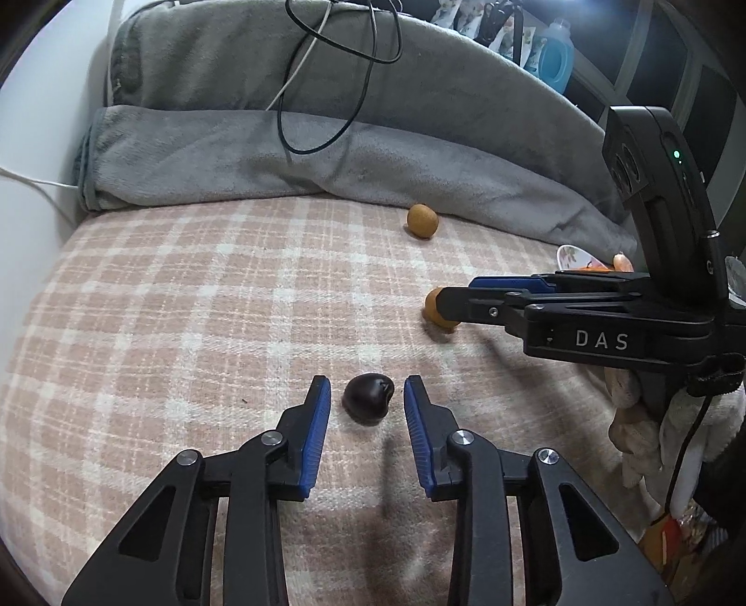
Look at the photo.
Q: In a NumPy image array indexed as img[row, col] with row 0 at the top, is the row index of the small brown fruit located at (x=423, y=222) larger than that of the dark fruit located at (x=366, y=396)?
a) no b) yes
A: a
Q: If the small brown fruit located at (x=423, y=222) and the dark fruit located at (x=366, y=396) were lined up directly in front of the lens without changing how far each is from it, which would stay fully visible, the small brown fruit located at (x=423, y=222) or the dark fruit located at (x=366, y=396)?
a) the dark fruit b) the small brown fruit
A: a
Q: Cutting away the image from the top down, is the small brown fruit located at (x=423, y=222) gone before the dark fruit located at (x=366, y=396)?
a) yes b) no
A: a
